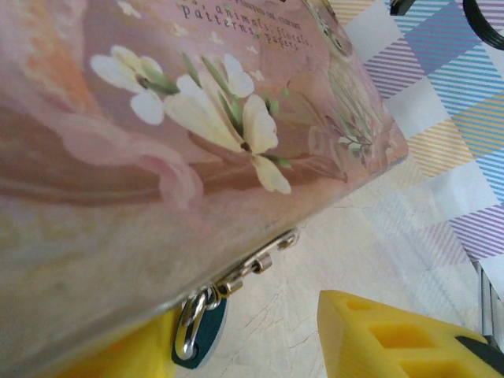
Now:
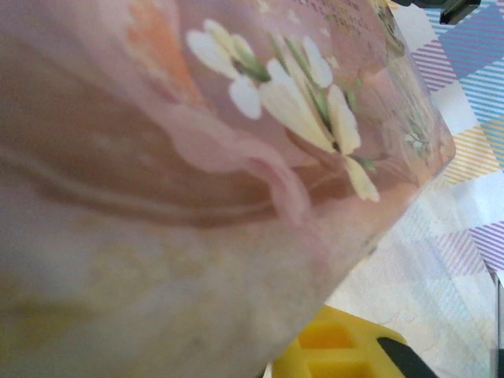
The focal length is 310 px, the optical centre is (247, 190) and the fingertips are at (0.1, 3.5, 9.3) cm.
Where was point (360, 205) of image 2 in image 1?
[264, 196]
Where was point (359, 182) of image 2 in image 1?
[267, 176]
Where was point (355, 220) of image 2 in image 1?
[256, 208]
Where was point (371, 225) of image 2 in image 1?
[275, 213]
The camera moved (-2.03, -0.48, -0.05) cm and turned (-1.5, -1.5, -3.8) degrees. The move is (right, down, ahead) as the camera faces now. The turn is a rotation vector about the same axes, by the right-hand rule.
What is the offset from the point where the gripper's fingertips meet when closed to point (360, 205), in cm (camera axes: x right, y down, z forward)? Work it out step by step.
Match in image 1: (264, 196)
Lens distortion: small
Without the rotation = (264, 196) rotated by (1.5, 1.5, 3.8) degrees = (272, 189)
Parallax in x = 272 - 360 = -88 px
Pixels from centre = 272 - 247 = 25 px
Depth = (focal length × move right - pixels from centre × move ahead) / parallax = (310 × (-2.03) - 25 × (-0.05)) / (-88) = (-629.3 - (-1.25)) / (-88) = -628.05 / (-88) = 7.1 cm
Right of the camera = (x - centre x) × depth / focal length = (360 - 247) × 7.1 / 310 = 2.6 cm
Down from the camera = (y - centre y) × depth / focal length = (205 - 190) × 7.1 / 310 = 0.3 cm
Offset = (right, down, depth) - fingertips = (2.6, 0.3, 7.1) - (0.1, 3.5, 9.3) = (2.5, -3.2, -2.2) cm
Between the fingers? no
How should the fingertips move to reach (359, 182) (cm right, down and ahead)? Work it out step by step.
Match in image 1: (267, 176)
Lens distortion: small
Without the rotation = (267, 176) rotated by (1.5, 1.5, 3.8) degrees = (276, 169)
Parallax in x = 276 - 359 = -83 px
Pixels from centre = 276 - 247 = 29 px
Depth = (focal length × move right - pixels from centre × move ahead) / parallax = (310 × (-2.03) - 29 × (-0.05)) / (-83) = (-629.3 - (-1.45)) / (-83) = -627.85 / (-83) = 7.6 cm
Right of the camera = (x - centre x) × depth / focal length = (359 - 247) × 7.6 / 310 = 2.7 cm
Down from the camera = (y - centre y) × depth / focal length = (182 - 190) × 7.6 / 310 = -0.2 cm
Offset = (right, down, depth) - fingertips = (2.7, -0.2, 7.6) - (0.1, 3.5, 9.3) = (2.6, -3.7, -1.7) cm
Between the fingers? no
